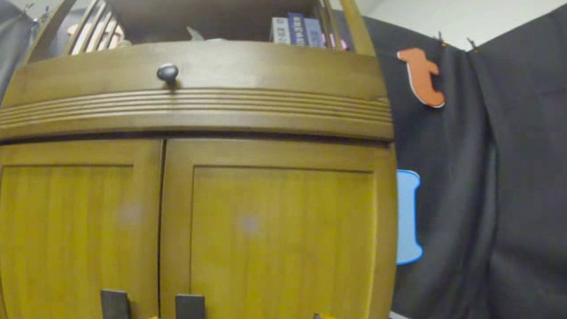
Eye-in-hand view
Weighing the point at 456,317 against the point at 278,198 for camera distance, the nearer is the point at 278,198.
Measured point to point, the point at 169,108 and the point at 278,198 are 0.176 meters apart.
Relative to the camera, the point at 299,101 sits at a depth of 0.345 meters.
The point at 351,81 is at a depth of 0.373 meters.
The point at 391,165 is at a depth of 0.346 meters.
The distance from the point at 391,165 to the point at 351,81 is 0.137 meters.
